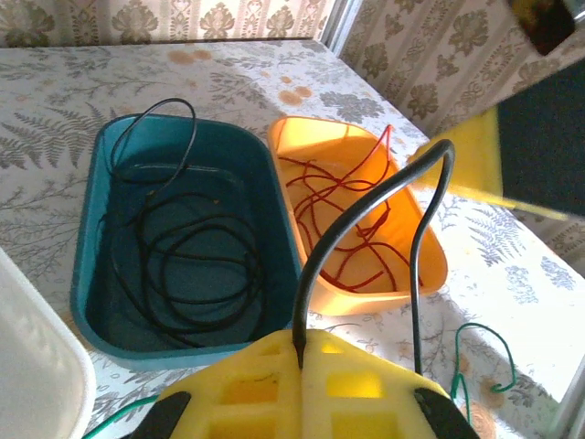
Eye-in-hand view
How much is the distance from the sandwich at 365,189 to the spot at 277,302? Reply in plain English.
This image doesn't seem to have a sandwich in it.
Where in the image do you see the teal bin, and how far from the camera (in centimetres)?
88,248, 25.4 cm
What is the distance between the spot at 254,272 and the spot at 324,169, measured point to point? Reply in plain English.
They're about 19.8 cm apart.
